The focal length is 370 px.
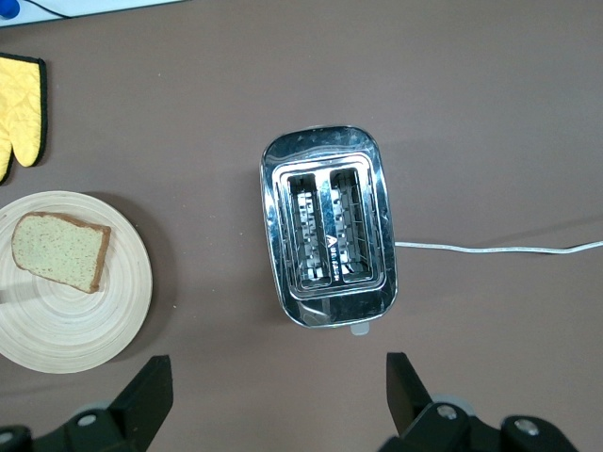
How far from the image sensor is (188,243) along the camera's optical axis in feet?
2.07

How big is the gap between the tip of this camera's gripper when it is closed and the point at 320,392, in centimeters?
52.8

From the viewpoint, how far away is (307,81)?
62.4 centimetres

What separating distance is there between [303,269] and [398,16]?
1.547 feet

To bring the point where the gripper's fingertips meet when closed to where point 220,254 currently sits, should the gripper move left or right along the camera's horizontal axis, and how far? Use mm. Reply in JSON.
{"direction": "left", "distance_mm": 132}

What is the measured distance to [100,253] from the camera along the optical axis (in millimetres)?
604

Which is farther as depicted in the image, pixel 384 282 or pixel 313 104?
pixel 313 104

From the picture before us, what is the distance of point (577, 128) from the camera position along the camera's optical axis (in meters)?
0.62

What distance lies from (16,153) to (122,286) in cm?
28.8

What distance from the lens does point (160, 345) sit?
2.093ft

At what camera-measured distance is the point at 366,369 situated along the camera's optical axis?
636 millimetres

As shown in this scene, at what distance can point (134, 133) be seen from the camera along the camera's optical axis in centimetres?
62.7

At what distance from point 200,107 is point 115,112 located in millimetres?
148

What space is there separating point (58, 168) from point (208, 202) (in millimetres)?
269

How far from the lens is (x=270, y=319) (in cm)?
63.4

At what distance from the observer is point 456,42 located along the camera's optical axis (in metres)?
0.62

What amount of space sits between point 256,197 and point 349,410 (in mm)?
407

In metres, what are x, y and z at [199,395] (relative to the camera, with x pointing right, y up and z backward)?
(-0.184, -0.297, -0.638)

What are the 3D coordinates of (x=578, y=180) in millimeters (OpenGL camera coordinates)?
(478, 82, -626)

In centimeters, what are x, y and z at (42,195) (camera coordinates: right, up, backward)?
(-43.3, 5.3, -59.9)

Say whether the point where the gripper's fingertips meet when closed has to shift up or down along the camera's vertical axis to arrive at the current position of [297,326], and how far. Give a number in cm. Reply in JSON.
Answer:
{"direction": "down", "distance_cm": 11.2}

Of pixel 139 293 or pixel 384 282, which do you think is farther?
pixel 139 293

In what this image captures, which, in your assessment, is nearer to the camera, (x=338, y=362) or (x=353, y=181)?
(x=353, y=181)

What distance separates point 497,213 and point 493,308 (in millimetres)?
166

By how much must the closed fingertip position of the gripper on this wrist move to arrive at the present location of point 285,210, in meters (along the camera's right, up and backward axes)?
(-0.012, 0.081, -0.285)
